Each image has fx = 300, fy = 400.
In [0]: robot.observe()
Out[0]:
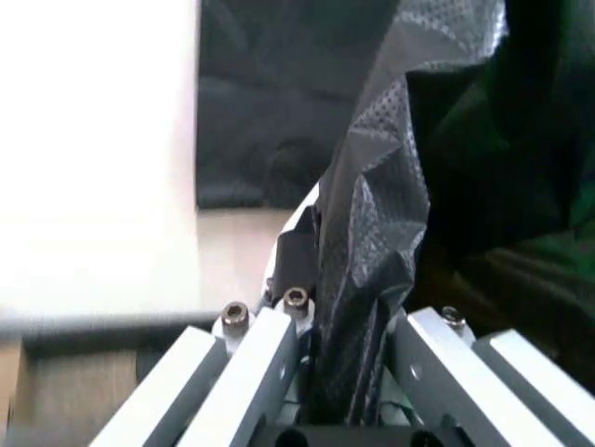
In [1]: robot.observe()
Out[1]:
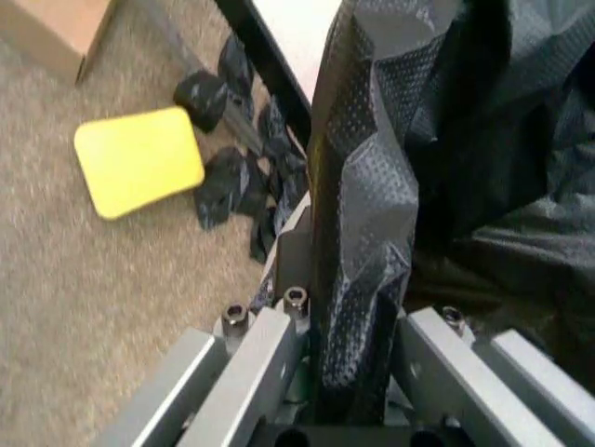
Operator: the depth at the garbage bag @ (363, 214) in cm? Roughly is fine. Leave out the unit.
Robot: 8
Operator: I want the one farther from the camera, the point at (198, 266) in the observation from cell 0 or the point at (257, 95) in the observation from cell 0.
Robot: point at (198, 266) in the observation from cell 0
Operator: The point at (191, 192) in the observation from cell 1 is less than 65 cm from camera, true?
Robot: Yes
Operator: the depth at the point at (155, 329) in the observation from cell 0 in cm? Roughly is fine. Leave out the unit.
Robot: 44
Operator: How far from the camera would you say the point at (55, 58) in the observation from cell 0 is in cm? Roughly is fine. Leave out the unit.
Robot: 29
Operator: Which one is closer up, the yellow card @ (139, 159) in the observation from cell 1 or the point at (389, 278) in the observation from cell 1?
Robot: point at (389, 278) in the observation from cell 1
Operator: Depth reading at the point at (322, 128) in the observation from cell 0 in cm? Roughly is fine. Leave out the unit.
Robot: 38
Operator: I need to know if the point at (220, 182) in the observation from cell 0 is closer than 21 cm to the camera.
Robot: No
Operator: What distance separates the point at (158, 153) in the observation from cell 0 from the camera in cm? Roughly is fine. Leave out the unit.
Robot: 35
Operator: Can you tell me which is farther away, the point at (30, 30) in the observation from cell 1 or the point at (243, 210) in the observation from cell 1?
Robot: point at (243, 210) in the observation from cell 1
